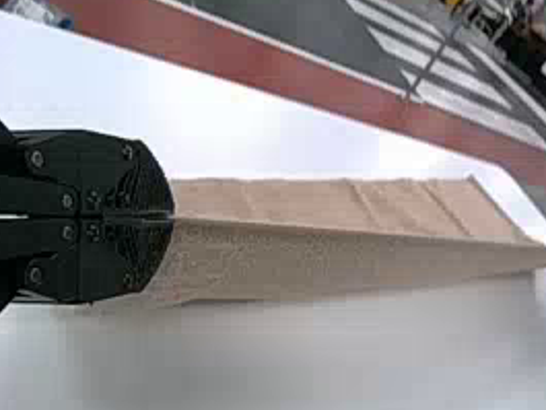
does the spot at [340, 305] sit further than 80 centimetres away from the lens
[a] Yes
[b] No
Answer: [b] No
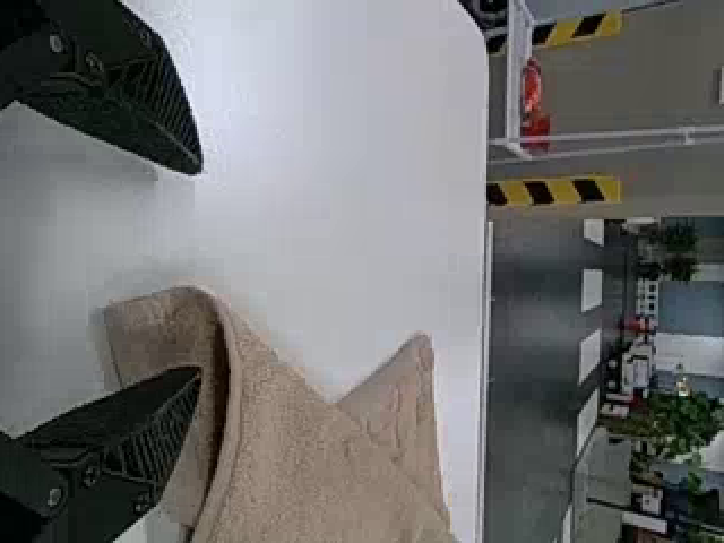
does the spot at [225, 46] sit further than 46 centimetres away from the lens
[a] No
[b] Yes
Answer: [a] No
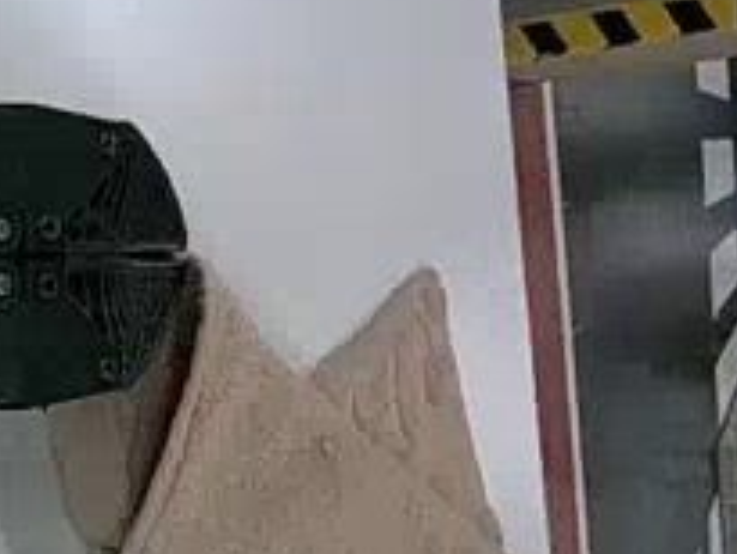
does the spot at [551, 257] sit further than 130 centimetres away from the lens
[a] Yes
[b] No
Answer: [a] Yes
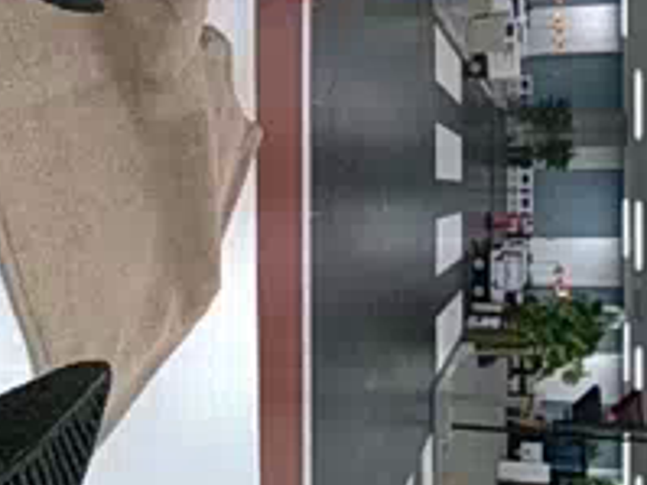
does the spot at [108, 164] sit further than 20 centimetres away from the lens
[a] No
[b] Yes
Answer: [b] Yes
